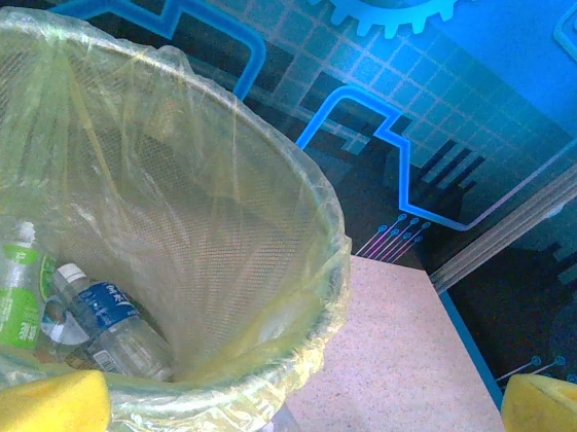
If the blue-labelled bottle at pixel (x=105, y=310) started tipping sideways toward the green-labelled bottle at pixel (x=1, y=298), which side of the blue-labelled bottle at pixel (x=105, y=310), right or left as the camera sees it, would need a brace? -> Left.
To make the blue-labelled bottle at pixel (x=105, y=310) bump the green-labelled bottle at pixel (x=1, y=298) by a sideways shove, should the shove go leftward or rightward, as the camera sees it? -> Leftward.
